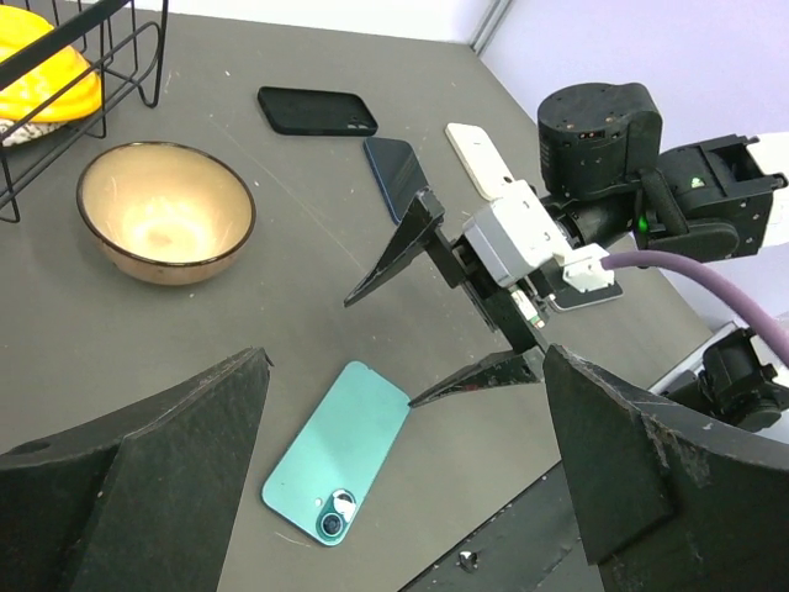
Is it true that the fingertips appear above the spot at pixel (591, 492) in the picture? Yes
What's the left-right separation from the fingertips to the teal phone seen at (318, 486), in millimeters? Left 64 millimeters
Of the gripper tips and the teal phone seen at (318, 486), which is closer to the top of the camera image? The gripper tips
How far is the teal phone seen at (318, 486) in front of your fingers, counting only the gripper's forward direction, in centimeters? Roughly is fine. 4 centimeters
